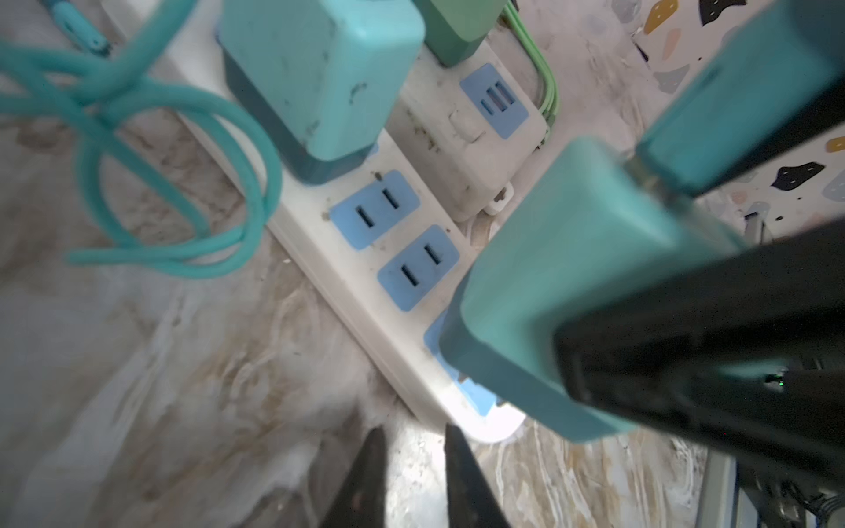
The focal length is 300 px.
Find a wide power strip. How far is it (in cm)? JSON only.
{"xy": [365, 229], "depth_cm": 9.8}
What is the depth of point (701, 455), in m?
0.202
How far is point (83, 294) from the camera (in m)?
0.082
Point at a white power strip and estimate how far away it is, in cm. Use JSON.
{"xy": [468, 127], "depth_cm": 13.2}
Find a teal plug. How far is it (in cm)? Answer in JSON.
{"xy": [318, 59], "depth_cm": 6.2}
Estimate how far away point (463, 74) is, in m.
0.142
